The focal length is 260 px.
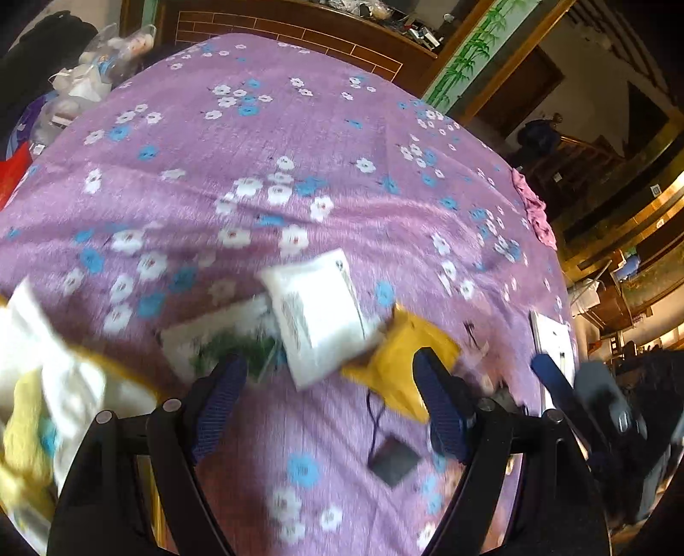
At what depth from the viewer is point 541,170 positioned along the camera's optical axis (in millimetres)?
2067

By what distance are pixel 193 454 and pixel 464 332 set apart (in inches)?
9.31

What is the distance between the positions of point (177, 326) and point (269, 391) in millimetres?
70

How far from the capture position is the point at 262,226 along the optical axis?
17.5cm

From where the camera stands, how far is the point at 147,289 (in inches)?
5.62

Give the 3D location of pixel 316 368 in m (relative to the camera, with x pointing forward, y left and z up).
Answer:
(0.164, 0.008, -0.056)

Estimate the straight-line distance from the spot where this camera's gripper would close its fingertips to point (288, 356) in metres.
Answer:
0.033

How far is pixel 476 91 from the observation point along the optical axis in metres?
0.815

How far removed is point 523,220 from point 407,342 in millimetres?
448

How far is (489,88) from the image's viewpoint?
0.750 m

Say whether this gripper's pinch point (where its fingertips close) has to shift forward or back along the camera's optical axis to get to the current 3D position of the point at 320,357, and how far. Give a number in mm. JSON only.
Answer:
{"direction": "forward", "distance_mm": 34}

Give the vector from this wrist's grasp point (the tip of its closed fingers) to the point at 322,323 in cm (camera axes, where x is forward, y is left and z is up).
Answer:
(3.9, 0.4, 0.7)

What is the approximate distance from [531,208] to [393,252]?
500 millimetres

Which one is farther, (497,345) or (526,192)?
(526,192)

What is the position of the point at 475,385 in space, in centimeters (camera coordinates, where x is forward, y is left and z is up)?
(19.8, -13.2, -9.4)

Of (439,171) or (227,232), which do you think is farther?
(439,171)

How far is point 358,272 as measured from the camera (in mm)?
205

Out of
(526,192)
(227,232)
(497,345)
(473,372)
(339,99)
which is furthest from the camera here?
(526,192)

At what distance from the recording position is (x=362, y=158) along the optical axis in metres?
0.276

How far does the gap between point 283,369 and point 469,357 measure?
0.168 meters

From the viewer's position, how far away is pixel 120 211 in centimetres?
14.1

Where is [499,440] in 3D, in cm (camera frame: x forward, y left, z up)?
(5.2, -4.8, -4.5)

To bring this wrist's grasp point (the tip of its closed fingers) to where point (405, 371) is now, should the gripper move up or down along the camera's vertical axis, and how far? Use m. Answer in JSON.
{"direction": "down", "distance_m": 0.022}

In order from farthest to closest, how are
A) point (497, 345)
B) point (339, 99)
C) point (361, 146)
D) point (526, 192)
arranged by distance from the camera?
point (526, 192)
point (339, 99)
point (361, 146)
point (497, 345)

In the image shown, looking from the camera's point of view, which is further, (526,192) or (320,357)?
(526,192)

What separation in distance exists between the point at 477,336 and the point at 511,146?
404.2cm

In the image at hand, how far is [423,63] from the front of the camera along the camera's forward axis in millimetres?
714
